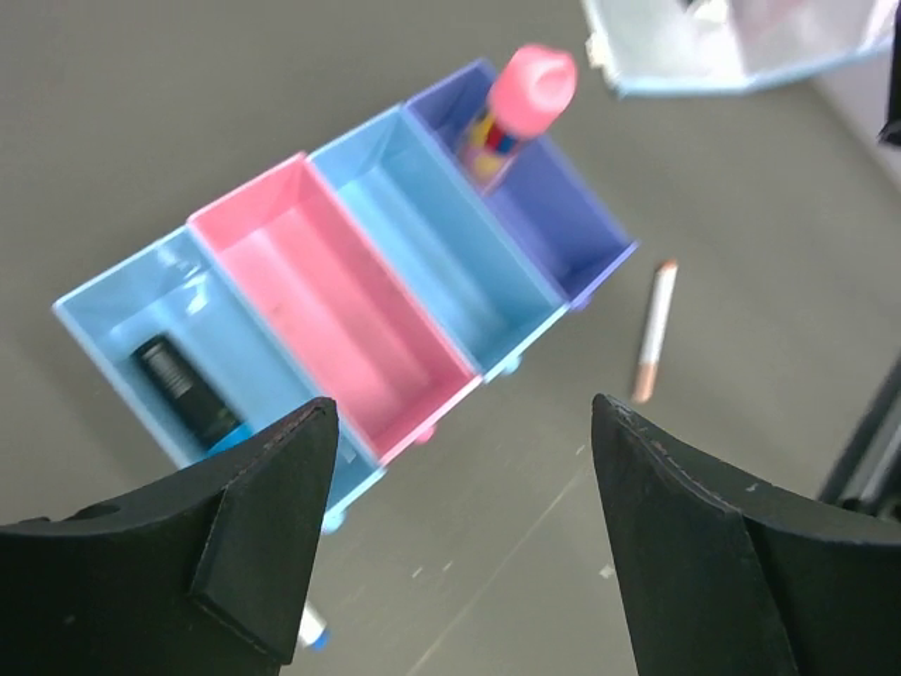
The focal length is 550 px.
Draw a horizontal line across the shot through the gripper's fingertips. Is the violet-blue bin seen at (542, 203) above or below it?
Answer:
Above
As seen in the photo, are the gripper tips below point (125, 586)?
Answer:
No
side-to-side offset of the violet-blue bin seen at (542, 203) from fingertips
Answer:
0.060 metres to the right
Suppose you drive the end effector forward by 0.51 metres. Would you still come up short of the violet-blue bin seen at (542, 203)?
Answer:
No
